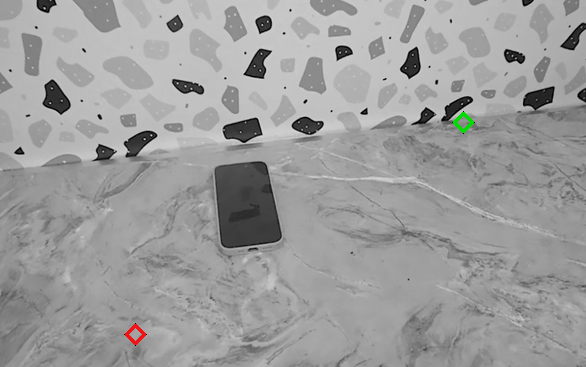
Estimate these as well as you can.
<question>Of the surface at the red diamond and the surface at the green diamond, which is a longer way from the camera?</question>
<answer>the surface at the green diamond</answer>
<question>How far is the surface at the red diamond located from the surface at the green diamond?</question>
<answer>55.8 centimeters</answer>
